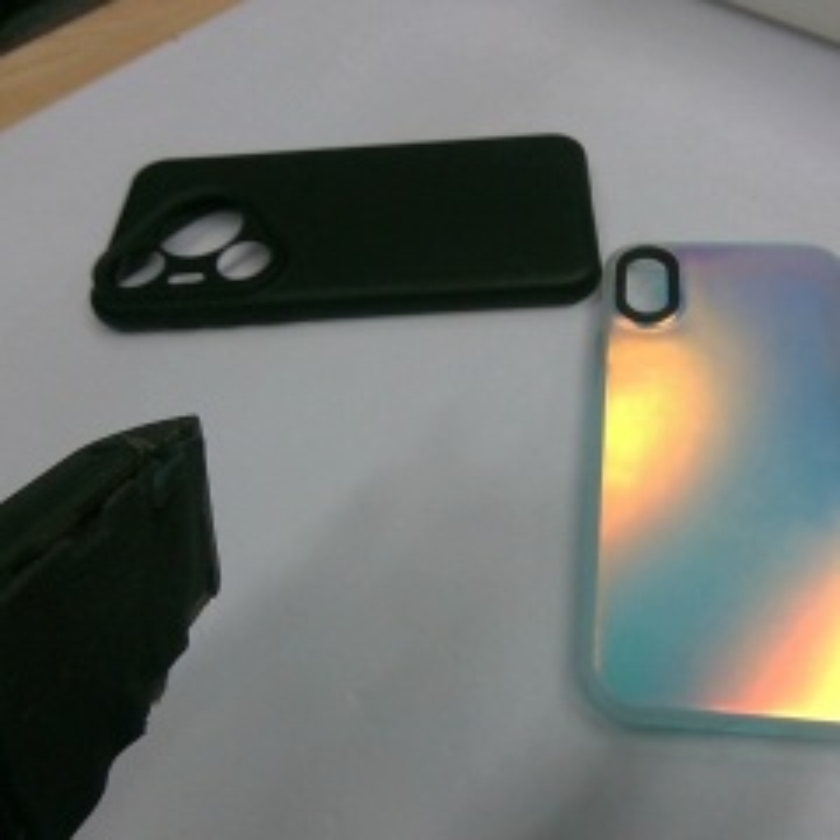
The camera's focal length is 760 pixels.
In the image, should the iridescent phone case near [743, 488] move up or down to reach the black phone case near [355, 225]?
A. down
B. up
B
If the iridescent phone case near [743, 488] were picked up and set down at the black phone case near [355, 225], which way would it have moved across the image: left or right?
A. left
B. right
A
